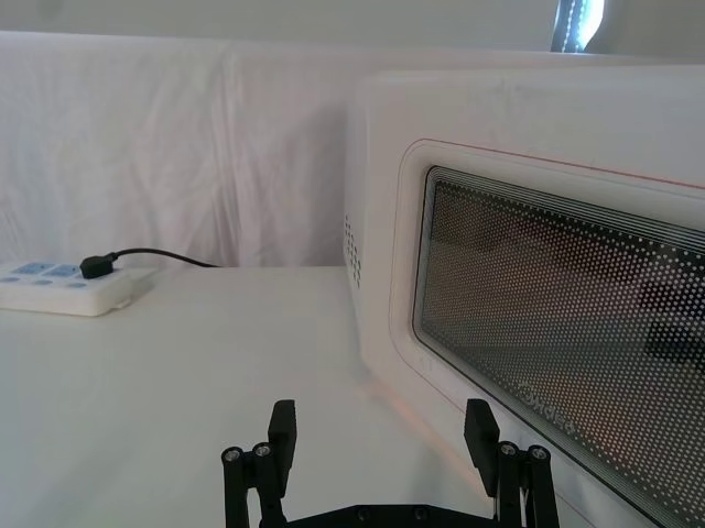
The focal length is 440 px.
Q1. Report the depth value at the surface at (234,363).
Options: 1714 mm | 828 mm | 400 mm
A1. 400 mm

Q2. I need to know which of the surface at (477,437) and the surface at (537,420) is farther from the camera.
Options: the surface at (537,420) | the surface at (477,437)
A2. the surface at (537,420)

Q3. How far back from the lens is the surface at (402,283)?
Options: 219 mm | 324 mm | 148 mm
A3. 324 mm

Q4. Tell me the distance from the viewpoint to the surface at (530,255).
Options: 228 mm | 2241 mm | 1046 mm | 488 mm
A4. 228 mm

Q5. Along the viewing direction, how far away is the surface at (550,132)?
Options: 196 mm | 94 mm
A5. 196 mm

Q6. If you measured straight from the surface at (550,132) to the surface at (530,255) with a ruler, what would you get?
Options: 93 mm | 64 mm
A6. 64 mm

